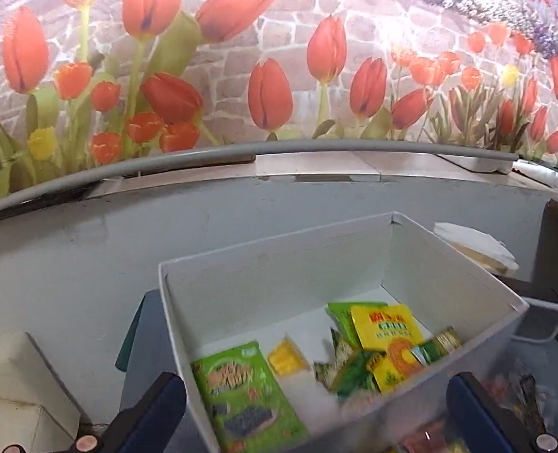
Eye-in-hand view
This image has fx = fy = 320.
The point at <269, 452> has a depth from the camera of 5.1 in.
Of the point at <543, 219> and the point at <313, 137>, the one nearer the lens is the point at <313, 137>.
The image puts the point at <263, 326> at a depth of 14.4 in.
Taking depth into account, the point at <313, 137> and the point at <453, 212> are 12.3 in apart.
